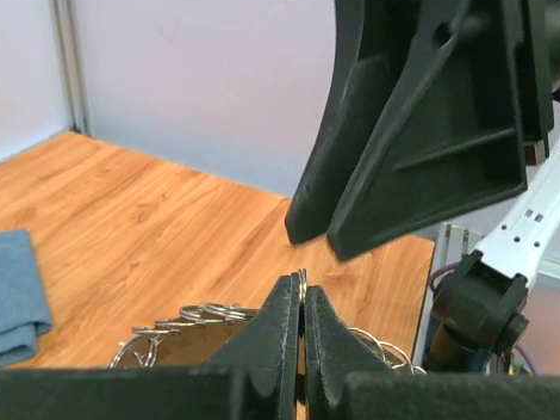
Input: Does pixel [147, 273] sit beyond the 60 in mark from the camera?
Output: No
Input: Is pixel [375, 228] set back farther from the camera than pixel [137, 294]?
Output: No
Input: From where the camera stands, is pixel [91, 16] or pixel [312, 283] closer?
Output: pixel [312, 283]
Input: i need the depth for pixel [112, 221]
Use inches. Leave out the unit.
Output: 27.2
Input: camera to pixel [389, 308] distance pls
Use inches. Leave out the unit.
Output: 23.5
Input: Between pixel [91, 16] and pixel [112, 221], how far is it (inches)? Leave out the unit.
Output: 15.6
